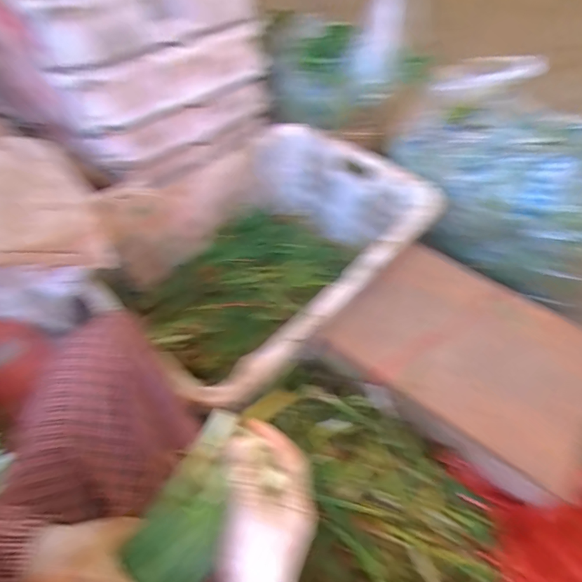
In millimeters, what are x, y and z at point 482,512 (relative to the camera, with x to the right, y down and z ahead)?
(309, 357, 625)

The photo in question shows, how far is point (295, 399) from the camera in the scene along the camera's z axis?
72.0 cm

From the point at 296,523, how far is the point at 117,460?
0.826 feet

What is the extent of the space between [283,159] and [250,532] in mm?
910

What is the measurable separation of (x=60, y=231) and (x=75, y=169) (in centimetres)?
21.7

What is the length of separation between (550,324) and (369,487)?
18.36 inches

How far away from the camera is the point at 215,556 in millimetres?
312

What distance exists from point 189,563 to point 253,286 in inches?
25.28

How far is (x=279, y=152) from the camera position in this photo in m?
1.021

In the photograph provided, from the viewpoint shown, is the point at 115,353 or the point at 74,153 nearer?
the point at 115,353

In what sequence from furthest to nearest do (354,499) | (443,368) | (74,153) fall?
(74,153)
(443,368)
(354,499)

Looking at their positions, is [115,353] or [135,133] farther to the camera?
[135,133]

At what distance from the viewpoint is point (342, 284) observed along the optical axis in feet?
2.339

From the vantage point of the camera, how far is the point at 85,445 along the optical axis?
459 millimetres

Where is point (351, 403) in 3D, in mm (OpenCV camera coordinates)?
(117, 220, 757)

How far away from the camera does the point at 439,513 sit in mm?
588

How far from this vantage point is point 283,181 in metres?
1.081

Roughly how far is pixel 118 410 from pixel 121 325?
0.379ft

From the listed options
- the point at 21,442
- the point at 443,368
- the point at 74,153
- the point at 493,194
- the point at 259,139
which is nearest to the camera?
the point at 21,442

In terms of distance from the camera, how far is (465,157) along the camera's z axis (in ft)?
3.002

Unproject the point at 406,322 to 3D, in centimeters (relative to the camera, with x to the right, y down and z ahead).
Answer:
(22.0, 6.0, 74.0)

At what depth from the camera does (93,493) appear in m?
0.448

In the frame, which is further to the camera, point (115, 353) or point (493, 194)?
point (493, 194)
